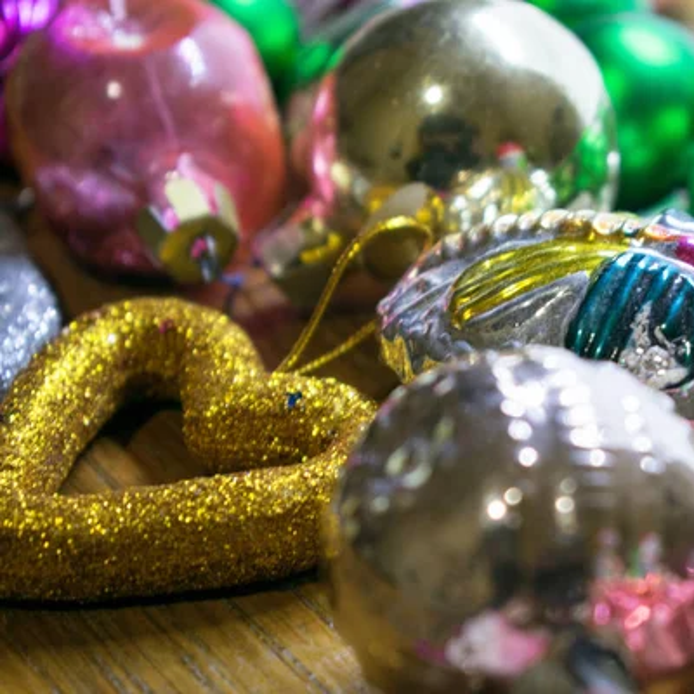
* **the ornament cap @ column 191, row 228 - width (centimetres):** 1.8
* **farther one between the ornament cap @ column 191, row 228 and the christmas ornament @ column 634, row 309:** ornament cap
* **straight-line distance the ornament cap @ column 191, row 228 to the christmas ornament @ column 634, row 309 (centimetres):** 9.9
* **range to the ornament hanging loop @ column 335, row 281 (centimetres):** 36.6
